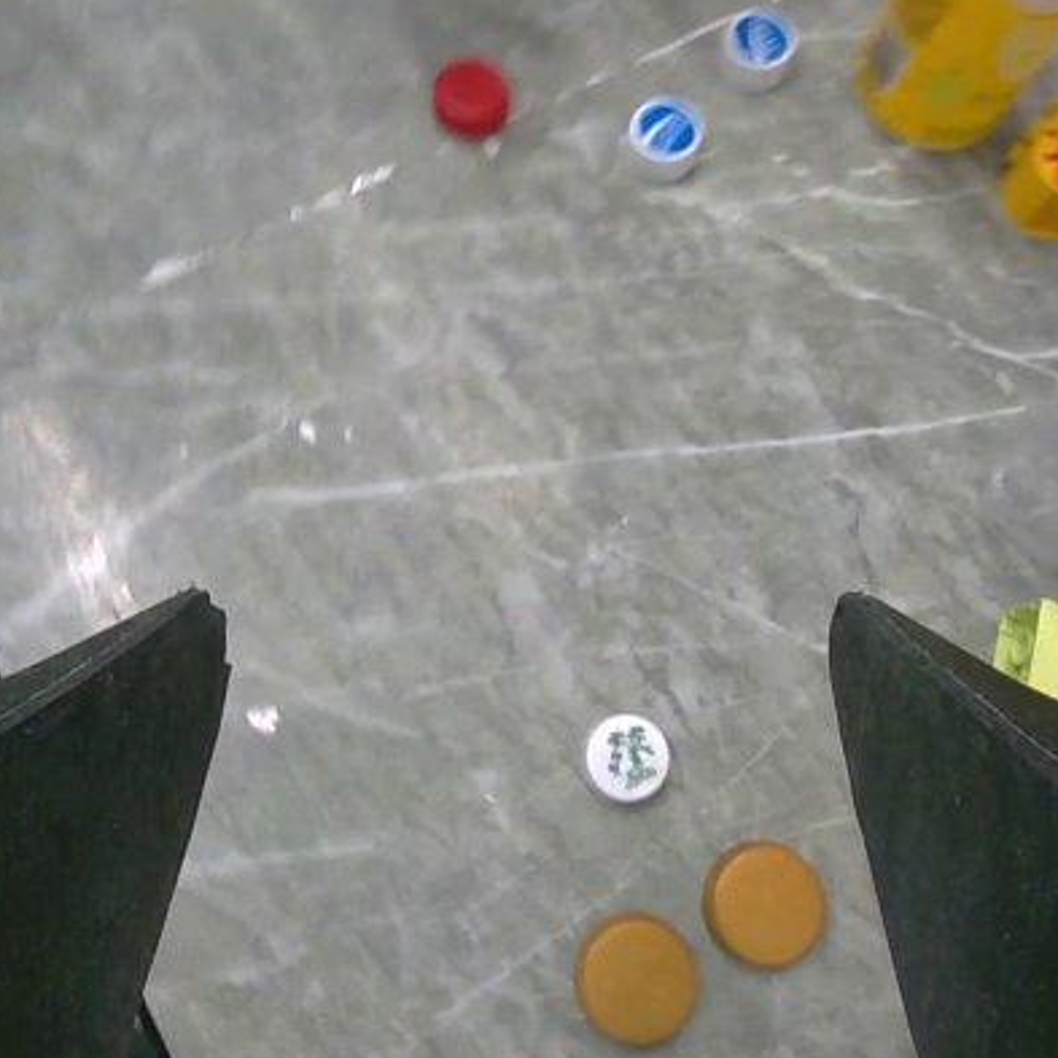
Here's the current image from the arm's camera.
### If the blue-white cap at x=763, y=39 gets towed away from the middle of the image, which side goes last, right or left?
left

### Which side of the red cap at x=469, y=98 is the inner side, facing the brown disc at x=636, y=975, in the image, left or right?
right

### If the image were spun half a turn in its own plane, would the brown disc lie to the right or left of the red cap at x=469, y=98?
left

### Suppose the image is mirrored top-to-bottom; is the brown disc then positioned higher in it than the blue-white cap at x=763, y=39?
yes

